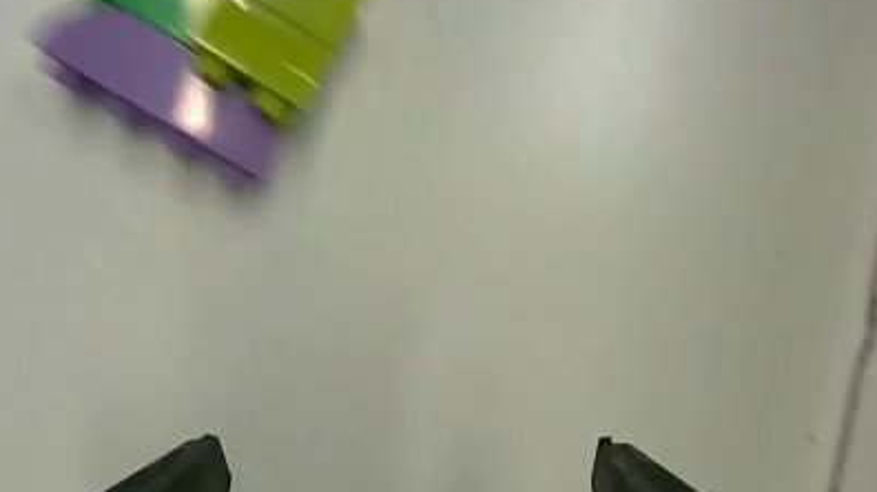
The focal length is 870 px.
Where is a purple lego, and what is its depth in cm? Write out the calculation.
Pixel: (111, 56)
Edges: (51, 22), (273, 151)
Apparent span = √((273 − 51)² + (151 − 22)²) = 257 px
Physical span ≈ 6.1 cm
Distance from the camera = focal length × physical span ÷ apparent span = 870 × 6.1 ÷ 257 = 20.6 cm
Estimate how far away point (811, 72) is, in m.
0.28
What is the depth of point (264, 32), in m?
0.21
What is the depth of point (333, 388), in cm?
26.8
